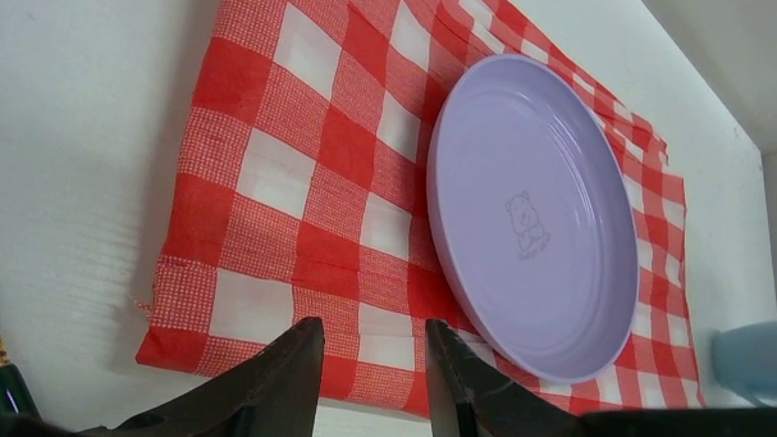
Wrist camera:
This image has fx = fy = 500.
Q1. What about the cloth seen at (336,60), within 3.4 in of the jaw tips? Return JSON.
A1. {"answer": false}

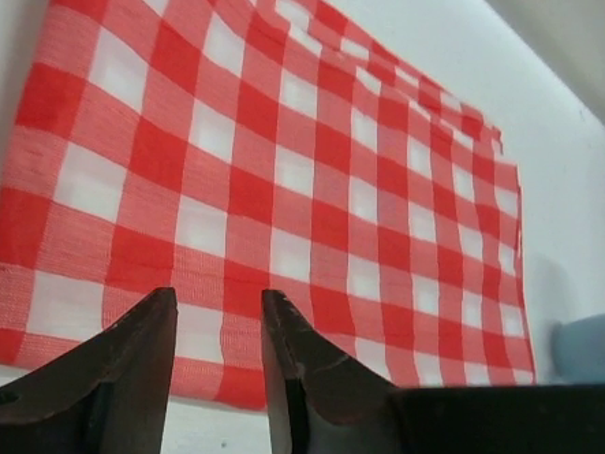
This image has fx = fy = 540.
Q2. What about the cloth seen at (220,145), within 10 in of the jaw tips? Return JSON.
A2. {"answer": true}

